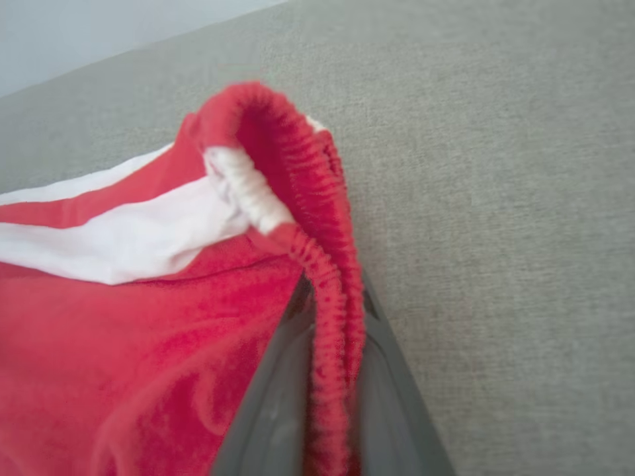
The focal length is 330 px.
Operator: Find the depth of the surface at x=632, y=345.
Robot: 0.090 meters
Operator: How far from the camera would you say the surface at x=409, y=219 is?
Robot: 0.133 meters
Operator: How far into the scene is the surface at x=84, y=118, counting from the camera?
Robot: 0.262 meters
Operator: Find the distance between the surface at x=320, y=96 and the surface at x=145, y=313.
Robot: 0.143 meters
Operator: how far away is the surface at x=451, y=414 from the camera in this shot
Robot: 0.098 meters
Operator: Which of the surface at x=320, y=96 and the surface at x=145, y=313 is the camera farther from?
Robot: the surface at x=320, y=96
